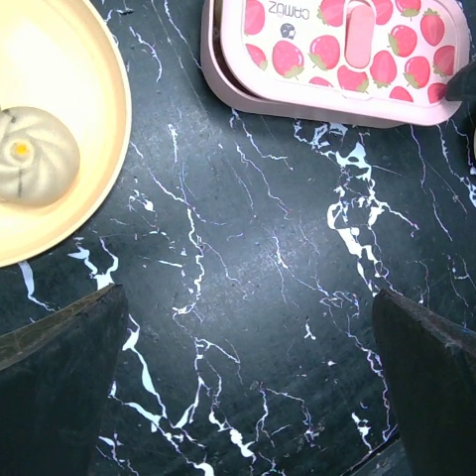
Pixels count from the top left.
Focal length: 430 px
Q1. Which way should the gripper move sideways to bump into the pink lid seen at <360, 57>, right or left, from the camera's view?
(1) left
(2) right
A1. 2

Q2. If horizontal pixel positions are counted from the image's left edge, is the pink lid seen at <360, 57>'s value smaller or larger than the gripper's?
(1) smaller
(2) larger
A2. 2

